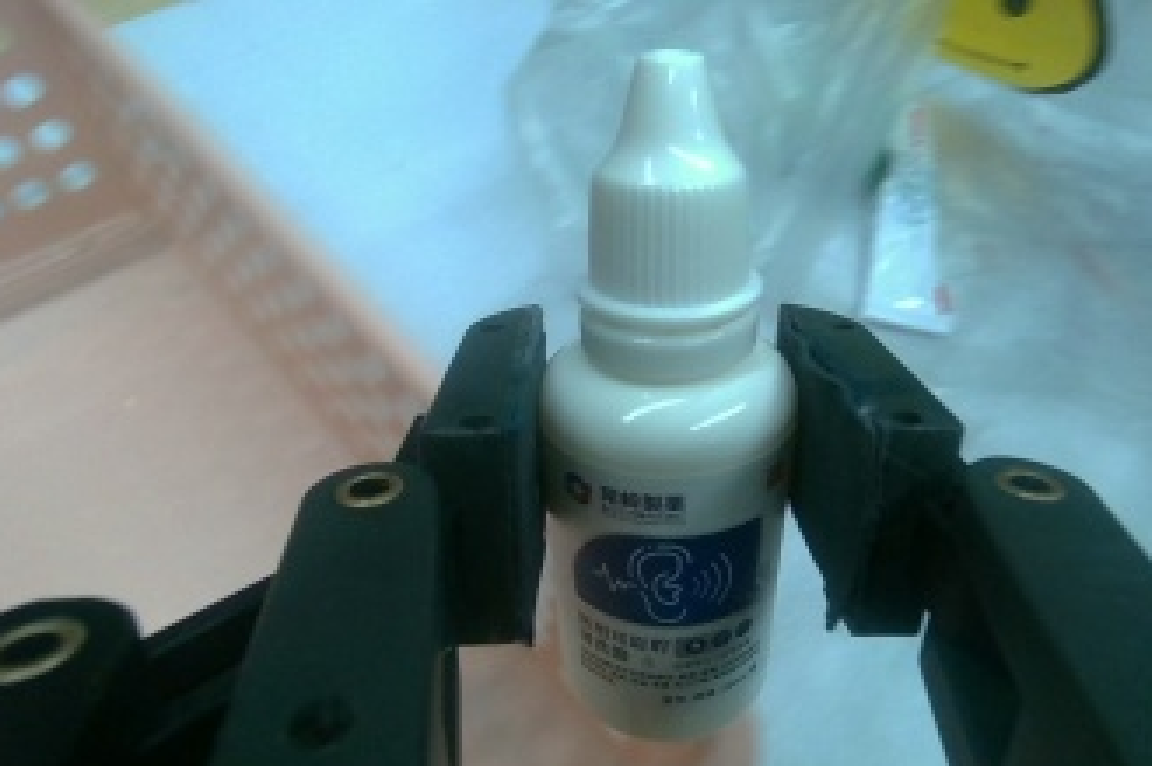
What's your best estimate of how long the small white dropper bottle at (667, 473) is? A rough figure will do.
9 cm
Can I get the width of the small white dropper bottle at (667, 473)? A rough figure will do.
3 cm
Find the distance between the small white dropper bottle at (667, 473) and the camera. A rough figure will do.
9 cm
